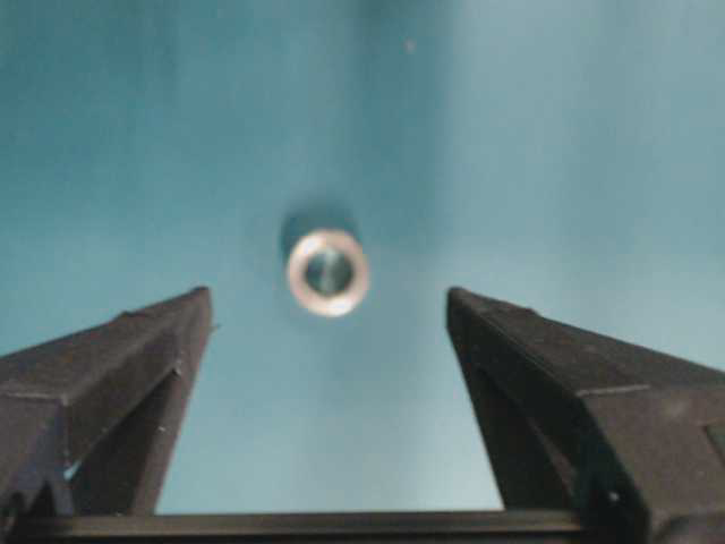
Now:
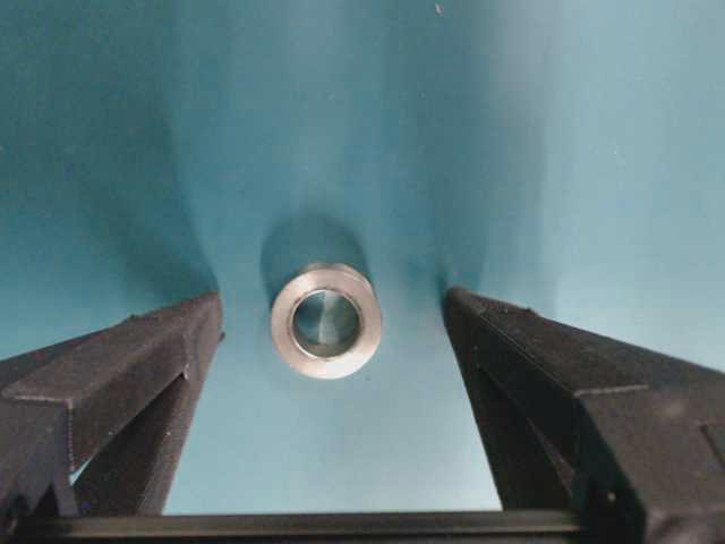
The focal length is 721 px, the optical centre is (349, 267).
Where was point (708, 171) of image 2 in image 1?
[605, 168]
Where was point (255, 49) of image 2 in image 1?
[279, 74]
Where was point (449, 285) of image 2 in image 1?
[416, 247]
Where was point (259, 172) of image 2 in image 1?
[280, 162]
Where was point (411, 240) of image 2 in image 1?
[389, 214]
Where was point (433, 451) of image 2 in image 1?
[403, 372]
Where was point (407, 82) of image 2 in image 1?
[387, 100]
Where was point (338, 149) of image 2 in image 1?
[337, 146]
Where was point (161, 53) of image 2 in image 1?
[212, 76]
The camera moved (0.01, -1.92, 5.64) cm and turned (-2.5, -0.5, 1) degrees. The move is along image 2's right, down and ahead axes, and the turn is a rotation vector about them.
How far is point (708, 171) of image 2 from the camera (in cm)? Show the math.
In image 1: (605, 168)
Lens distortion: small
Corrected for the turn = (605, 168) rotated by (2.5, 0.5, -1) degrees = (612, 131)
Disparity in x = 612 - 708 = -96 px
Pixels from centre = 612 - 349 = 263 px
Depth = (focal length * move right - pixels from centre * move ahead) / disparity = (721 * 0.01 - 263 * 5.64) / (-96) = (7.21 - 1483.32) / (-96) = -1476.11 / (-96) = 15.4 cm
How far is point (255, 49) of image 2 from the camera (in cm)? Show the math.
In image 1: (279, 74)
Lens distortion: small
Corrected for the turn = (279, 74) rotated by (2.5, 0.5, -1) degrees = (281, 41)
Disparity in x = 281 - 255 = 26 px
Pixels from centre = 281 - 349 = -68 px
Depth = (focal length * move right - pixels from centre * move ahead) / disparity = (721 * 0.01 - (-68) * 5.64) / 26 = (7.21 - (-383.52)) / 26 = 390.73 / 26 = 15.0 cm
